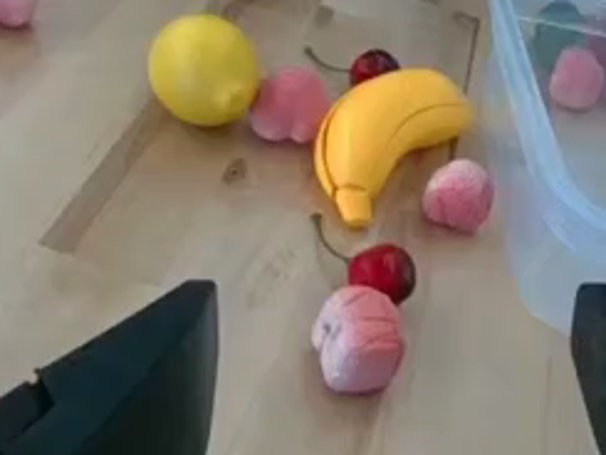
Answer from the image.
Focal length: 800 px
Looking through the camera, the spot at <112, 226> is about 0.34 metres away.
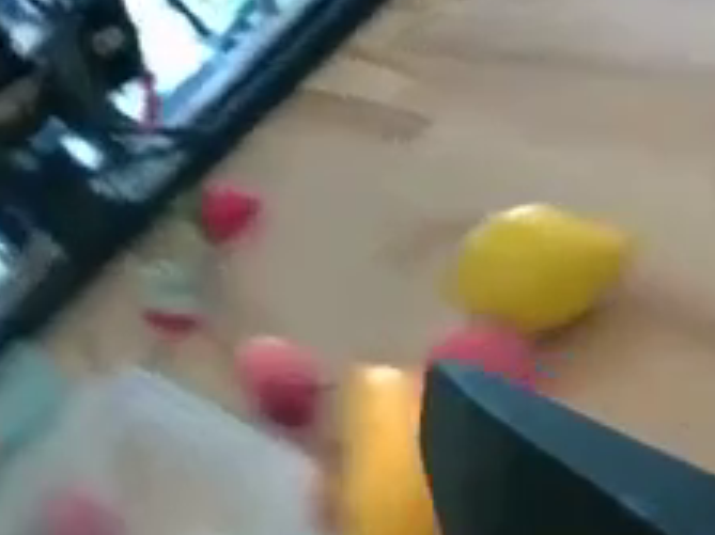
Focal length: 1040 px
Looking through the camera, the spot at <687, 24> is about 0.49 metres away.
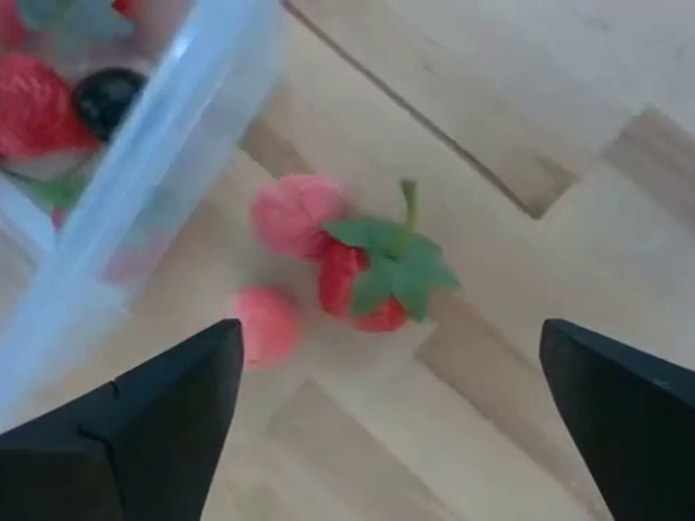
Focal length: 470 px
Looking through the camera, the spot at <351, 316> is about 0.13 metres away.
